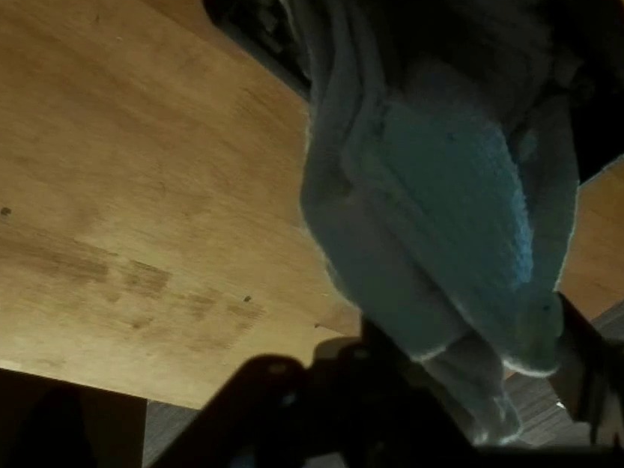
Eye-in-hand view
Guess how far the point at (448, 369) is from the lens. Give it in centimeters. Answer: 14.2 centimeters
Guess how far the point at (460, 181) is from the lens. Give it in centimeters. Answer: 14.6 centimeters
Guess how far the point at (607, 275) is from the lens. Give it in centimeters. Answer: 43.9 centimeters
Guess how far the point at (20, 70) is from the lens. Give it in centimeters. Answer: 27.9 centimeters
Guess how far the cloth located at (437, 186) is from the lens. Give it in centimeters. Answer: 14.5 centimeters
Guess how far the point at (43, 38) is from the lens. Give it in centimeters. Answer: 26.9 centimeters
